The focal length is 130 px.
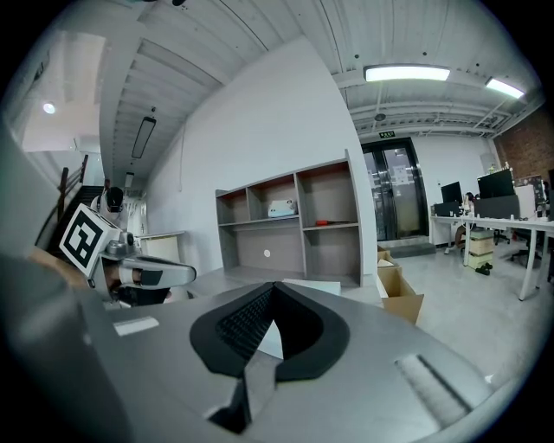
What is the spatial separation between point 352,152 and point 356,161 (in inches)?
2.01

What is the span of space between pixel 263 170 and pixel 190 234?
1.17 metres

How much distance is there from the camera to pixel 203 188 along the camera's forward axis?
119.2 centimetres

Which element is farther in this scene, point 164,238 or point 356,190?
point 164,238

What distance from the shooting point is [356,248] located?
0.59 metres

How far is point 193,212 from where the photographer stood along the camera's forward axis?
4.296 feet

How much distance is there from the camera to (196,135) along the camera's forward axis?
4.299 feet

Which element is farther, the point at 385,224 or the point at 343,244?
the point at 385,224

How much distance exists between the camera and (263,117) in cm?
82.4

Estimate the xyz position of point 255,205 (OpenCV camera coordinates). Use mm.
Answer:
(-127, -85, 804)

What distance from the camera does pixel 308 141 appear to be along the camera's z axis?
68.3 cm

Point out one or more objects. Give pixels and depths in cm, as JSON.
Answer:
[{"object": "folder", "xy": [327, 287], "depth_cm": 43.4}]

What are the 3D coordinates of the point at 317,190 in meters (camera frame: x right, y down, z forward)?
(0.220, -0.153, 0.677)

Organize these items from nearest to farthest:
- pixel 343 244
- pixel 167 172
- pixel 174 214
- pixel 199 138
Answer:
pixel 343 244 → pixel 199 138 → pixel 174 214 → pixel 167 172

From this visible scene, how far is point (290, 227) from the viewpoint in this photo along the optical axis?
758 millimetres

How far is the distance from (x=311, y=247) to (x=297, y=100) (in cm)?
94.6

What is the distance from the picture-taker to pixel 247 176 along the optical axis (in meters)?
0.91

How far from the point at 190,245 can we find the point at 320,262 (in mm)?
1442
